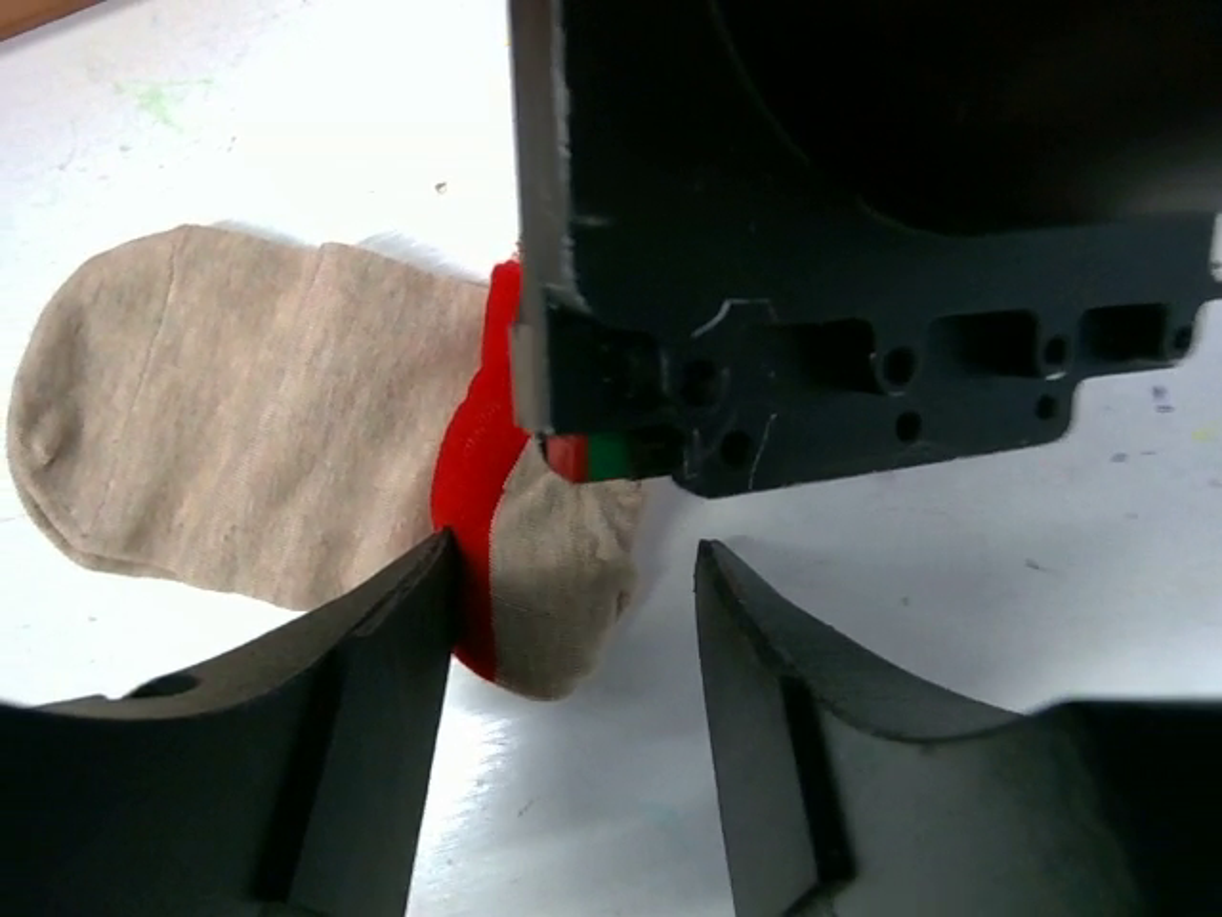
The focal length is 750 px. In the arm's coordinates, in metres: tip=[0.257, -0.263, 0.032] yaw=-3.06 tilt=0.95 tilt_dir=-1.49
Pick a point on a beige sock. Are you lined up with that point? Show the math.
Beige sock: pixel (235, 400)
Spot straight below the gripper: (578, 552)
Error right in the picture ~ -0.083 m
Error up in the picture ~ 0.034 m
Picture right, in the arm's axes = (cos(yaw), sin(yaw)) = (cos(-3.06), sin(-3.06)) = (-0.997, -0.082)
Picture up, in the arm's axes = (-sin(yaw), cos(yaw)) = (0.082, -0.997)
Move = error right * picture right + error up * picture up = -0.083 * (-0.997, -0.082) + 0.034 * (0.082, -0.997) = (0.086, -0.027) m
Target = tip + move = (0.257, -0.263) + (0.086, -0.027) = (0.343, -0.290) m
Distance to move = sqrt(0.086**2 + (-0.027)**2) = 0.090 m
Lined up (within 0.02 m)? 0.090 >= 0.02, so no
